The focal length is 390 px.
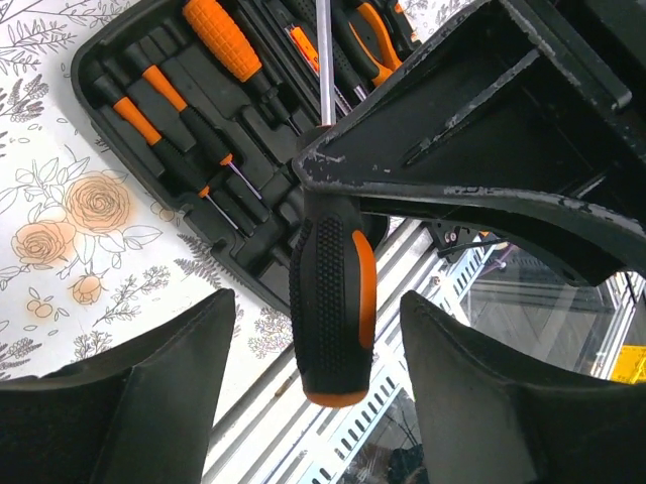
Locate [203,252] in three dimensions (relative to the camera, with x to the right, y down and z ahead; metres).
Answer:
(-0.093, 0.004, 0.300)

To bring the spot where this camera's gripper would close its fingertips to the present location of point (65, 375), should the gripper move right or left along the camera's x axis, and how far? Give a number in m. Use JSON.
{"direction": "left", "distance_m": 0.043}

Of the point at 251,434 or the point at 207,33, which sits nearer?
the point at 207,33

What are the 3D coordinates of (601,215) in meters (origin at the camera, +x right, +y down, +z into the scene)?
(0.073, -0.009, 0.103)

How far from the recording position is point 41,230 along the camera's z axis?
0.241 m

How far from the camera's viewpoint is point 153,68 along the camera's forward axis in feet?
0.837

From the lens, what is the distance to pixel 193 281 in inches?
11.65

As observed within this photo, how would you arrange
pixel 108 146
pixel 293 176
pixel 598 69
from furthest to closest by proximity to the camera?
pixel 293 176, pixel 108 146, pixel 598 69

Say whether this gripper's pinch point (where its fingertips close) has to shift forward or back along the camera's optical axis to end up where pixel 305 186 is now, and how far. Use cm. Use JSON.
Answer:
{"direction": "back", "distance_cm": 1.8}

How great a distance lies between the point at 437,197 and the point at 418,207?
1.18 inches

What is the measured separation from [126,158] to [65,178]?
4.4cm

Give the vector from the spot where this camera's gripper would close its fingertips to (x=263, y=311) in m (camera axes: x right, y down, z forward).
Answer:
(-0.048, 0.035, 0.181)

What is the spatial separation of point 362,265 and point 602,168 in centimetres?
7.5

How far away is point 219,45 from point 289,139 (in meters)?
0.083

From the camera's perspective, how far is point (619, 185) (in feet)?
0.363

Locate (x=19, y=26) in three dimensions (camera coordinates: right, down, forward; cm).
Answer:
(-18.5, -13.4, 23.5)

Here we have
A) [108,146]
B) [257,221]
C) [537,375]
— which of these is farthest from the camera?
[257,221]

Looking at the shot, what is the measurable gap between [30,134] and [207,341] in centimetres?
21.5

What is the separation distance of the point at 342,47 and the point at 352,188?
0.913 feet

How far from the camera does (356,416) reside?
38.8cm

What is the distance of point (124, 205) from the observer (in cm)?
26.8

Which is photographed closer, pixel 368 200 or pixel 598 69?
pixel 598 69

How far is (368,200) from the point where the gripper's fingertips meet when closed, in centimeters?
4.2

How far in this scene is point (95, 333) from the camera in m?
0.258

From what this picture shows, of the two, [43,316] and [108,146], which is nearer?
[43,316]

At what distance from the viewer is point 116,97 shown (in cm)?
24.2

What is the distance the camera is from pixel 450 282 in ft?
1.558
